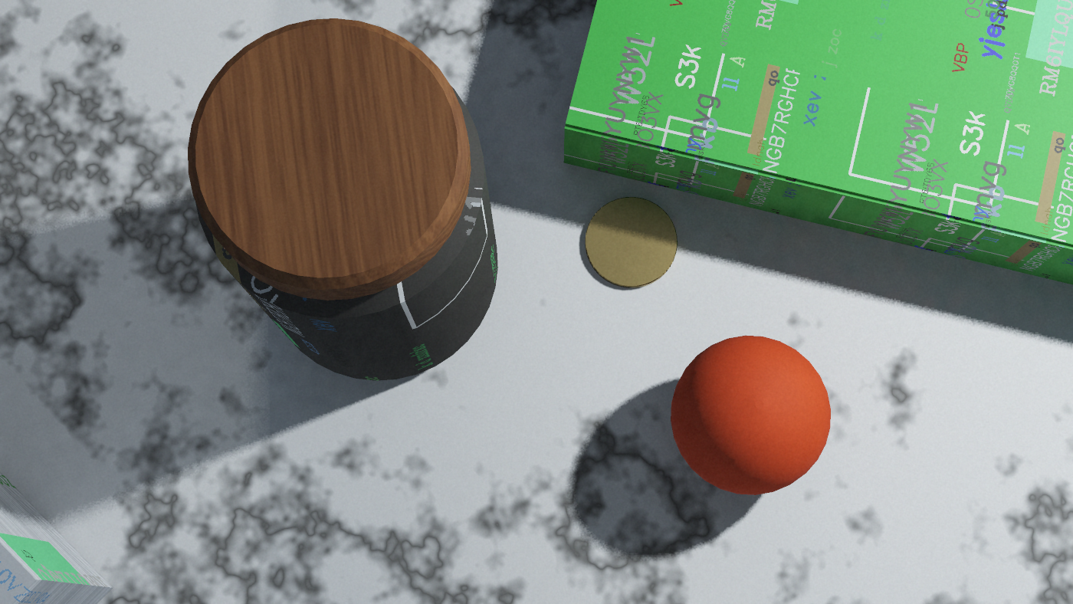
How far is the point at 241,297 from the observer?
18.18 inches

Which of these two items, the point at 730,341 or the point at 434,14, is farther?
the point at 434,14

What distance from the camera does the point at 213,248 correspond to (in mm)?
365

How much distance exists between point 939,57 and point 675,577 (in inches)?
5.85

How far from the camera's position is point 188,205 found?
0.47 m

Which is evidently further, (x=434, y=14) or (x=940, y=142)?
(x=434, y=14)

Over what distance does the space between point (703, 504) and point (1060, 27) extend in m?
0.15

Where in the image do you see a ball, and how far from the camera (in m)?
[750,415], 0.414 m

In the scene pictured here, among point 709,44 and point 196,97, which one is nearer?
point 709,44

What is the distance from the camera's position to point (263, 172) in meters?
0.35

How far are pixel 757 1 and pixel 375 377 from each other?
137mm

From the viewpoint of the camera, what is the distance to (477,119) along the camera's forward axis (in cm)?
47.0

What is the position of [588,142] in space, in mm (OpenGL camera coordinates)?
(13, 41, -443)

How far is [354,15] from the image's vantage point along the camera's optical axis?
47.6cm

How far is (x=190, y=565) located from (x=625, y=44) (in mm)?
175

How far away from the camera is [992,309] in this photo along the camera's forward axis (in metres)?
0.46

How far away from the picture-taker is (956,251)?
1.496 ft

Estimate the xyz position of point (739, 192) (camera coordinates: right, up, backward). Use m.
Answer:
(0.053, 0.029, -0.453)
